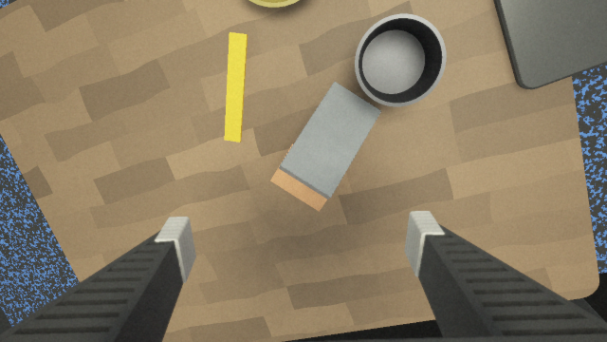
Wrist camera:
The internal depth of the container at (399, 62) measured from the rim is 2.1 inches.
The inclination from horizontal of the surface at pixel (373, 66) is 0 degrees.
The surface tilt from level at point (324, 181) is 34 degrees.
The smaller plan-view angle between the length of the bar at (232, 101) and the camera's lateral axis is 83 degrees.
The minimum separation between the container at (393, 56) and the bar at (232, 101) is 3.7 inches.
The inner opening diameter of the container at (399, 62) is 2.0 inches.
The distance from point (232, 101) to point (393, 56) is 5.5 inches.
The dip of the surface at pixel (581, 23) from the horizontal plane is 0 degrees.
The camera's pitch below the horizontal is 71 degrees.
